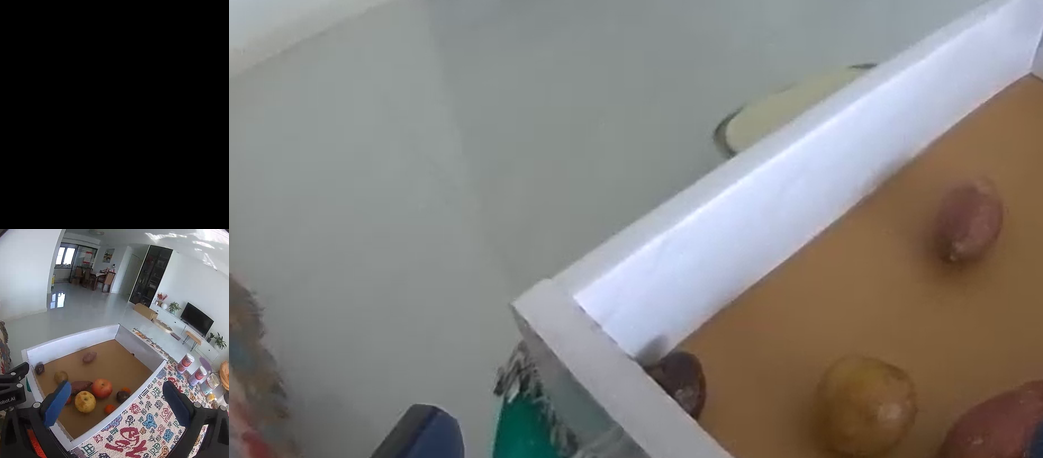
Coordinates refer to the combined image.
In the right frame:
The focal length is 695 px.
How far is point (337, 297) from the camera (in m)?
1.046
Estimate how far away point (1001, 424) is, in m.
0.292
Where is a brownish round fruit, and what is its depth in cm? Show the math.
Pixel: (866, 406)
Edge pixels: (815, 398), (914, 423)
Span in pixels = sqrt((914 - 815)**2 + (423 - 398)**2) = 102 px
Actual span ~ 4.7 cm
Depth = focal length * actual span / span in pixels = 695 * 4.7 / 102 = 32.0 cm
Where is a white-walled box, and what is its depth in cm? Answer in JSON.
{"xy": [795, 170], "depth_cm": 34.5}
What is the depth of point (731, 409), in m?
0.335
